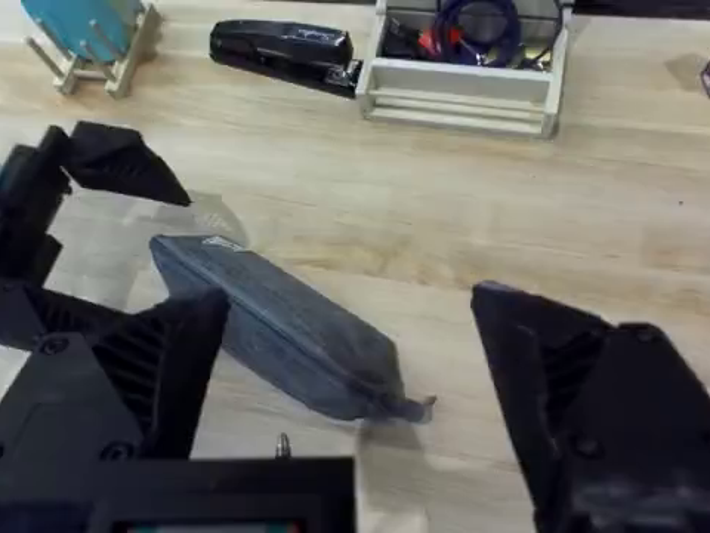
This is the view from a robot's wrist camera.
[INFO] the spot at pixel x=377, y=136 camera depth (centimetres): 53.6
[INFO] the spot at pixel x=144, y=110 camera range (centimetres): 59.2
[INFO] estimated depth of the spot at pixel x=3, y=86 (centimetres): 63.7
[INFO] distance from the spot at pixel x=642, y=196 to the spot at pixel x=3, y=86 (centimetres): 70.7
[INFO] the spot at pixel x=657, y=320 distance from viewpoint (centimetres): 43.6
